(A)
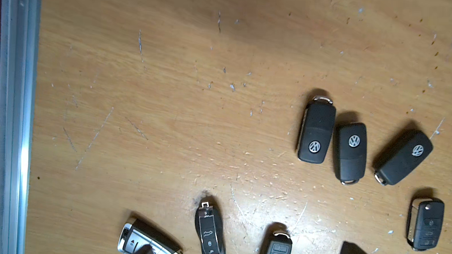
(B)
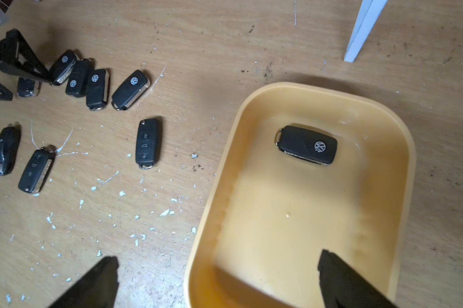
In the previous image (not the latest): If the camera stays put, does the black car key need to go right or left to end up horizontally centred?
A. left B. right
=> A.
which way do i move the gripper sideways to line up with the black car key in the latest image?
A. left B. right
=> B.
